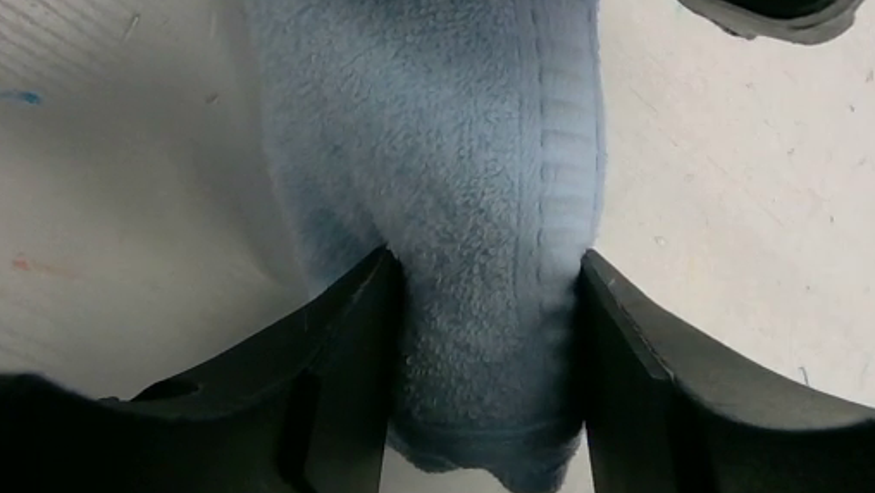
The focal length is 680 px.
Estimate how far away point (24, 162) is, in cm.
14.1
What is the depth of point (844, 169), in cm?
26.4
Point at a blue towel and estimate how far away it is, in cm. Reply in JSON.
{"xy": [429, 54], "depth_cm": 12.5}
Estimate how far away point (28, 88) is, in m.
0.143
